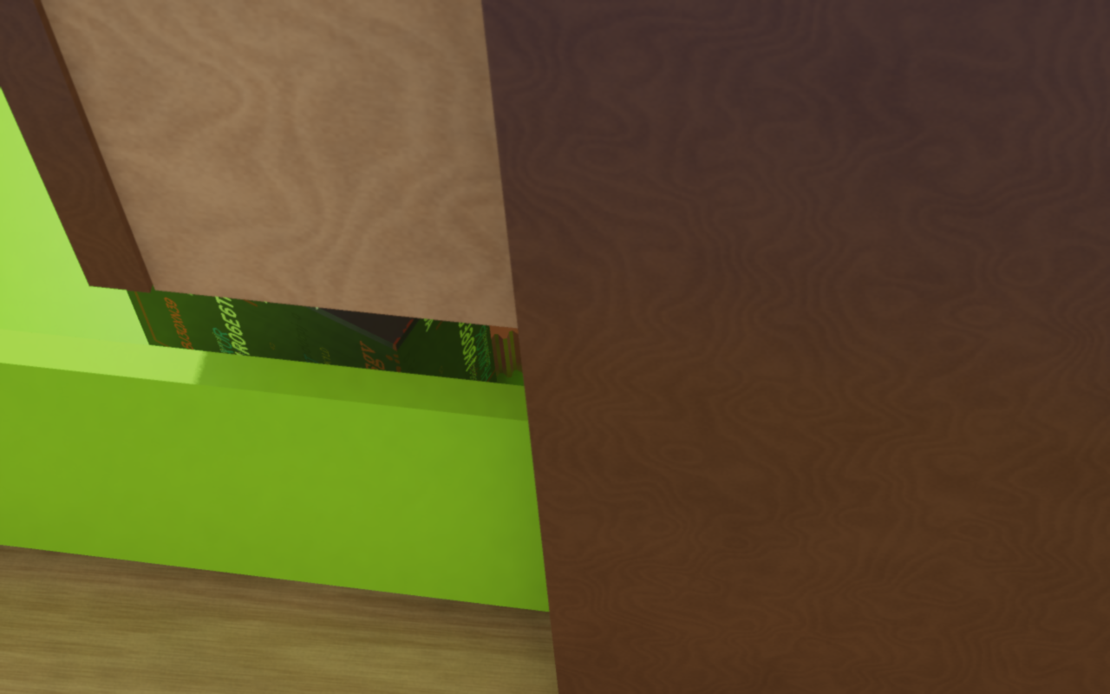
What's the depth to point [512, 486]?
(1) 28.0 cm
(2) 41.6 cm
2
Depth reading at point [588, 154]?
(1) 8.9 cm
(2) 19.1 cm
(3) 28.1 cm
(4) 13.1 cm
3
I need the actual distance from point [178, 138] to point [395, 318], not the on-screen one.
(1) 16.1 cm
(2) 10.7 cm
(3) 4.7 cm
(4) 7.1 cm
2
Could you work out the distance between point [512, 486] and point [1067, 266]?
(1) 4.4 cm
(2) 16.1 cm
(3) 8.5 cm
2
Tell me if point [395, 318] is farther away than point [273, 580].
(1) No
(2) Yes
1
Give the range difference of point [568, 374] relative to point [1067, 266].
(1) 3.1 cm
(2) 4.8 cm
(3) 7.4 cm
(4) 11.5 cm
2
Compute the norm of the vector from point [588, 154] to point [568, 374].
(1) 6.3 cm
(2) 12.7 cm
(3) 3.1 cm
1
